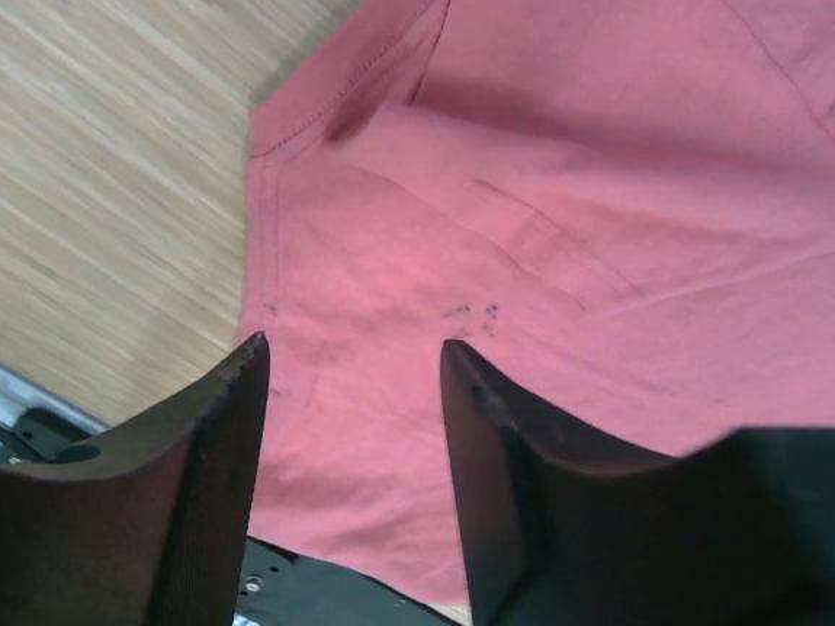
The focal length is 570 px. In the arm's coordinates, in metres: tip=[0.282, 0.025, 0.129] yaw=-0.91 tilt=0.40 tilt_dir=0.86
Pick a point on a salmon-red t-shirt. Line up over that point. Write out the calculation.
Salmon-red t-shirt: at (552, 157)
Where the gripper would land: (382, 198)
Gap right in the image ≈ 0.071 m
Gap up in the image ≈ 0.022 m
Image right, in the arm's axes = (cos(yaw), sin(yaw)) = (cos(-0.91), sin(-0.91)) = (0.614, -0.790)
Image up, in the arm's axes = (-sin(yaw), cos(yaw)) = (0.790, 0.614)
Move = gap right × image right + gap up × image up = 0.071 × (0.614, -0.790) + 0.022 × (0.790, 0.614) = (0.061, -0.043) m
New position = tip + move = (0.282, 0.025) + (0.061, -0.043) = (0.343, -0.018) m
Distance to move = √(0.061² + (-0.043)²) = 0.075 m
Lined up before moving (within 0.02 m)? 0.075 ≥ 0.02, so no
